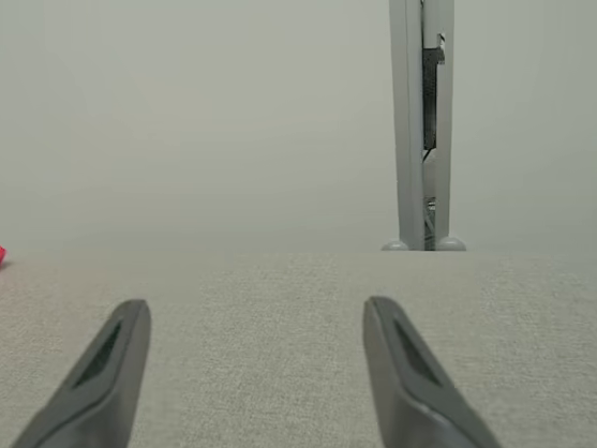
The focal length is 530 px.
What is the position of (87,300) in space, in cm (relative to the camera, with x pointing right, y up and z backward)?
(-17.0, -6.2, -41.8)

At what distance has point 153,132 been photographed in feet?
2.480

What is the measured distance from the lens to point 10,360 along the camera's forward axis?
0.346 metres

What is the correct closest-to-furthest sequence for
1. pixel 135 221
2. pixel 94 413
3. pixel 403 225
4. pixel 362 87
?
1. pixel 94 413
2. pixel 362 87
3. pixel 403 225
4. pixel 135 221

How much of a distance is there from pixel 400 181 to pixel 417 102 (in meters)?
0.104

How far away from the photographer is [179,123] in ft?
2.434

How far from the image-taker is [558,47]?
61.8cm

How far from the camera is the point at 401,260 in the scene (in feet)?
1.427

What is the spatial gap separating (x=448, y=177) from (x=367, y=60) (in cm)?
18.3

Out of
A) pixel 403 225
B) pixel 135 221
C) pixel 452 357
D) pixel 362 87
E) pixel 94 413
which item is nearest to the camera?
pixel 94 413

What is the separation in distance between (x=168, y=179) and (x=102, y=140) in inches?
4.58

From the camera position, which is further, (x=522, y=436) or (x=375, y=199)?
(x=375, y=199)

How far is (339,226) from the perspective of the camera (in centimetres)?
76.1

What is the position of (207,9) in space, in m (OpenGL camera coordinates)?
(-0.115, 0.271, -0.668)

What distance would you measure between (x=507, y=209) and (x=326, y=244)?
9.46 inches

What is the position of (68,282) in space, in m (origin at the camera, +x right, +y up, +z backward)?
(-0.206, -0.053, -0.461)

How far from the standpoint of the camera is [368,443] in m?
0.252

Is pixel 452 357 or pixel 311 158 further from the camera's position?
pixel 311 158

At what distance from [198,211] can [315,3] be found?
1.099 feet

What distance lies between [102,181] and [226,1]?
336mm

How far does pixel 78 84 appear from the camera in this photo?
2.451ft

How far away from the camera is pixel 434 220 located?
74.8 centimetres

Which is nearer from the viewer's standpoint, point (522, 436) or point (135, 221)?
point (522, 436)
